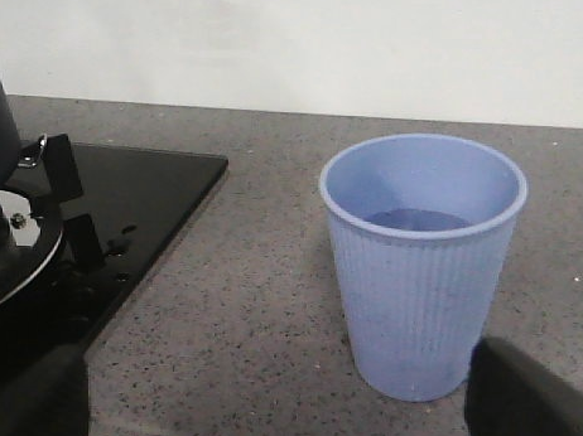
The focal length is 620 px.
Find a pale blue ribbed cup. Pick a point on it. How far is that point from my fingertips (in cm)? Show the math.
Where the fingertips would meet: at (288, 384), depth ≈ 11.7 cm
Pale blue ribbed cup: at (424, 206), depth ≈ 30.0 cm
Forward = object depth - fingertip depth = 30.0 - 11.7 = 18.3 cm
Right of the fingertips ≈ 6.7 cm
Down from the fingertips ≈ -3.7 cm
Straight-line distance = √(forward² + right² + down²) = √(18.3² + 6.7² + (-3.7)²) = 19.8 cm
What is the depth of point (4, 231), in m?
0.404
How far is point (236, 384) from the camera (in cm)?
31.1
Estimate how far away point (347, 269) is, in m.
0.256
